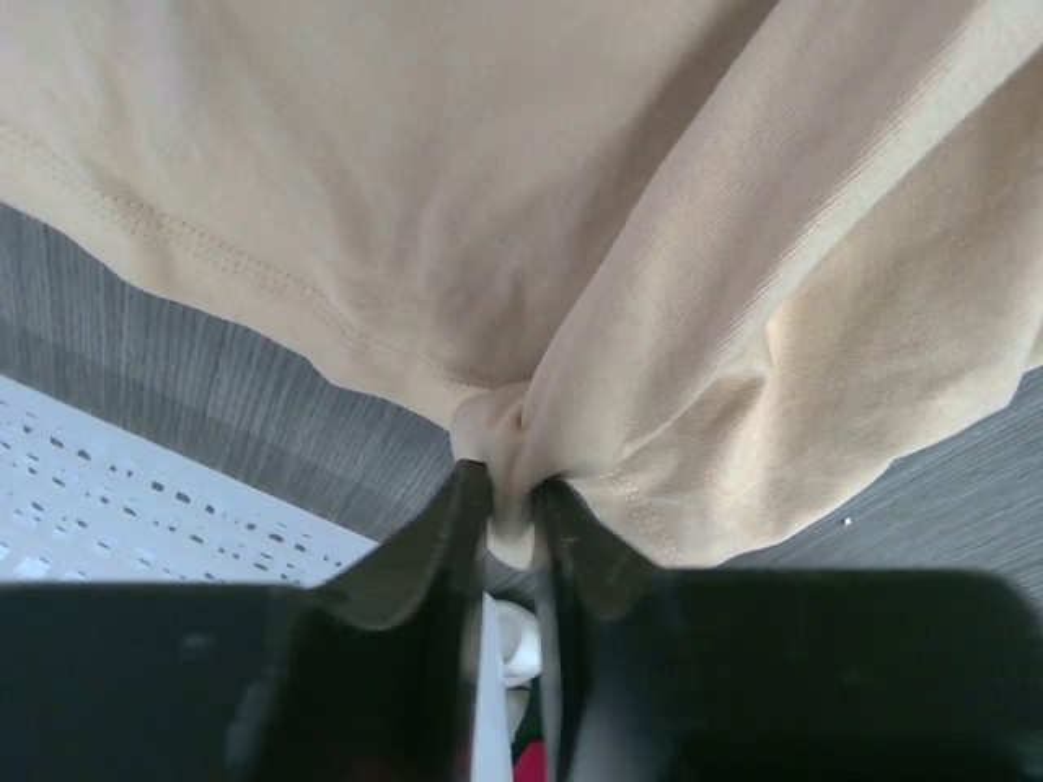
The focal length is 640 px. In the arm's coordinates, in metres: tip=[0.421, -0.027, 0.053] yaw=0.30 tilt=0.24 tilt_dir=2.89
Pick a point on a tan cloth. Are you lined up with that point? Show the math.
Tan cloth: at (708, 251)
Going straight down, the gripper lands at: (508, 473)
Offset right in the picture ≈ 0.034 m
Offset up in the picture ≈ 0.055 m
Picture right, in the arm's axes = (cos(yaw), sin(yaw)) = (cos(0.30), sin(0.30)) = (0.955, 0.296)
Picture up, in the arm's axes = (-sin(yaw), cos(yaw)) = (-0.296, 0.955)
Move = offset right × picture right + offset up × picture up = 0.034 × (0.955, 0.296) + 0.055 × (-0.296, 0.955) = (0.016, 0.063) m
New position = tip + move = (0.421, -0.027) + (0.016, 0.063) = (0.437, 0.036) m
Length of the move = √(0.016² + 0.063²) = 0.065 m
Lined up (within 0.02 m)? 0.065 ≥ 0.02, so no
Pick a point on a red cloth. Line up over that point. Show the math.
Red cloth: at (533, 756)
Going straight down, the gripper lands at: (508, 473)
Offset right in the picture ≈ 0.011 m
Offset up in the picture ≈ -0.161 m
Picture right, in the arm's axes = (cos(yaw), sin(yaw)) = (cos(0.30), sin(0.30)) = (0.955, 0.296)
Picture up, in the arm's axes = (-sin(yaw), cos(yaw)) = (-0.296, 0.955)
Move = offset right × picture right + offset up × picture up = 0.011 × (0.955, 0.296) + (-0.161) × (-0.296, 0.955) = (0.058, -0.150) m
New position = tip + move = (0.421, -0.027) + (0.058, -0.150) = (0.479, -0.177) m
Length of the move = √(0.058² + (-0.150)²) = 0.161 m
Lined up before the move (within 0.02 m)? 0.161 ≥ 0.02, so no
